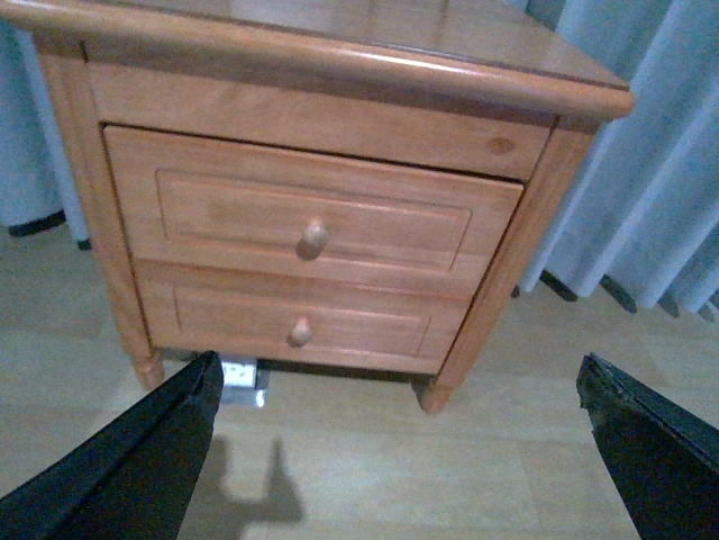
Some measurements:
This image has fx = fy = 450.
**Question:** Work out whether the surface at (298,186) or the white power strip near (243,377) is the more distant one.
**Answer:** white power strip near (243,377)

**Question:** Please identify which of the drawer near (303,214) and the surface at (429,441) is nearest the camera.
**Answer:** drawer near (303,214)

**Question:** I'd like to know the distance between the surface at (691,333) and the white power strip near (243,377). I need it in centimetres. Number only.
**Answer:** 92.8

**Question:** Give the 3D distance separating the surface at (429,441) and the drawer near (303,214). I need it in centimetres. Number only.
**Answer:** 41.1

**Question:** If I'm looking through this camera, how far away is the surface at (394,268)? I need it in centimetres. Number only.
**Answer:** 46.2

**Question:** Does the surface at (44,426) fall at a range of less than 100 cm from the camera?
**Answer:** yes

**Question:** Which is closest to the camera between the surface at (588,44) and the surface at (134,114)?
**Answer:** surface at (134,114)

